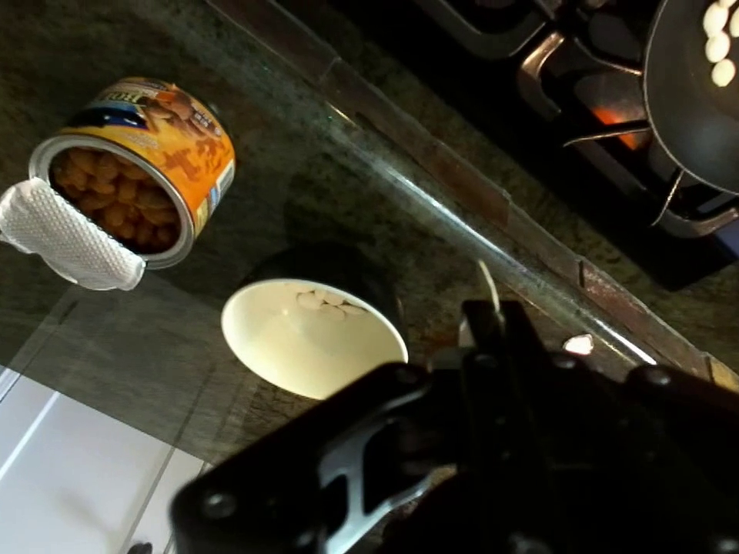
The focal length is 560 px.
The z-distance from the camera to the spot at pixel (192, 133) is 11.6 in.
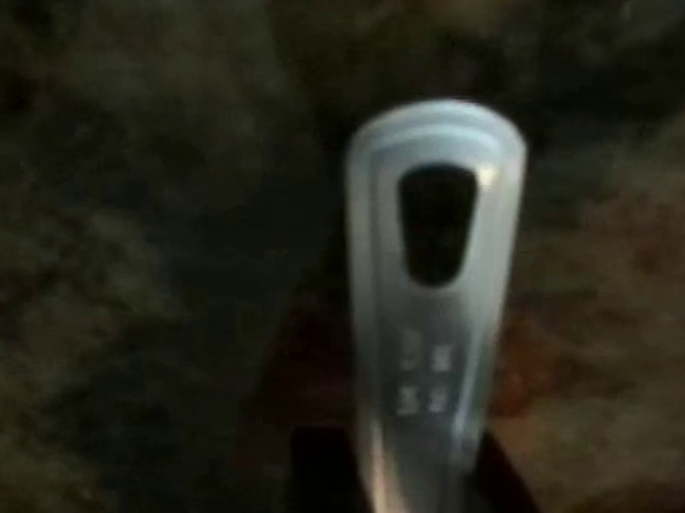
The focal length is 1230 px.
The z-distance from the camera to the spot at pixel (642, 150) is 6.2 in.
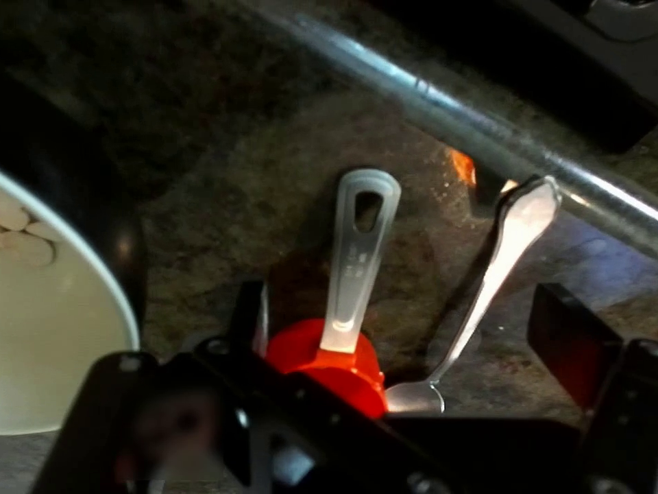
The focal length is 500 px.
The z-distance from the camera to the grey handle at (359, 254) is 6.7 in.
